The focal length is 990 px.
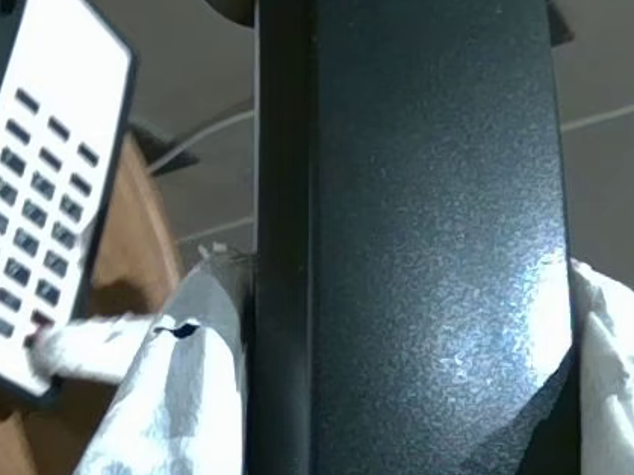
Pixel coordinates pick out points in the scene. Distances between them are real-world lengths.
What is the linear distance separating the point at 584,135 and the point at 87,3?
0.679 m

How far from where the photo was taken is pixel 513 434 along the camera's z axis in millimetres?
94

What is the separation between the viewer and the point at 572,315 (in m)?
0.101

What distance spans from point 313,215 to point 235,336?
14 mm

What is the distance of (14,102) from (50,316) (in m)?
0.100

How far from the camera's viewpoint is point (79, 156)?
1.624 ft

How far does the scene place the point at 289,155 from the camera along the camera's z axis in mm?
103

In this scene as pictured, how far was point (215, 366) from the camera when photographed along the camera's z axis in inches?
3.64

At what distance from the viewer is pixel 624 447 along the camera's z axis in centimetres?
8.3

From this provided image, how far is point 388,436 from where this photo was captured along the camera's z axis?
9.3 cm

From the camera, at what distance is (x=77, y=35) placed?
1.671ft

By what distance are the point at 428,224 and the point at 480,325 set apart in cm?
1.2

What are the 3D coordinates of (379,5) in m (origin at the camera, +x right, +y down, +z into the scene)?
(0.007, -0.025, 0.108)

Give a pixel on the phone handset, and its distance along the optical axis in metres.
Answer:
[409, 279], 0.098 metres

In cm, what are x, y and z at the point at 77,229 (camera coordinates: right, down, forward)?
(-11.5, -0.4, 48.4)
